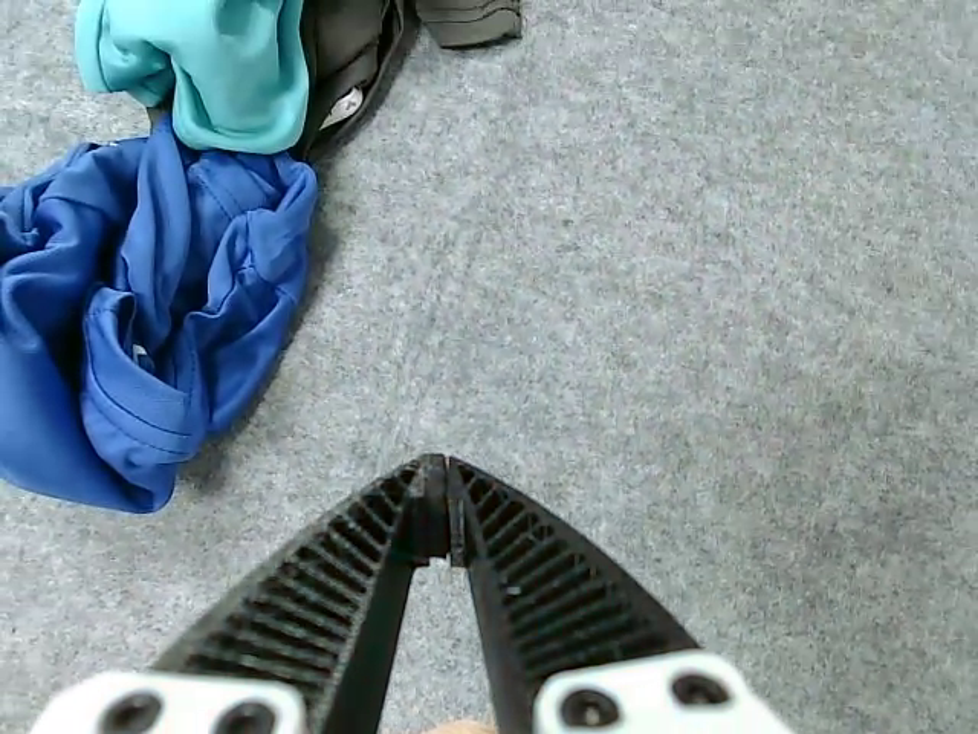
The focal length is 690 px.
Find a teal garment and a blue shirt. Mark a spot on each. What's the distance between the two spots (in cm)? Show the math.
Teal garment: pixel (229, 57), depth ≈ 26.2 cm
Blue shirt: pixel (155, 253), depth ≈ 27.4 cm
Offset across the image ≈ 7.9 cm
Depth offset = 27.4 - 26.2 = 1.2 cm
Distance = √(offset across the image² + depth offset²) = √(7.9² + 1.2²) = 8.0 cm
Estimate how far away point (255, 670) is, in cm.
8.1
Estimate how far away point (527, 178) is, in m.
0.334
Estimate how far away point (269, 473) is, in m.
0.317
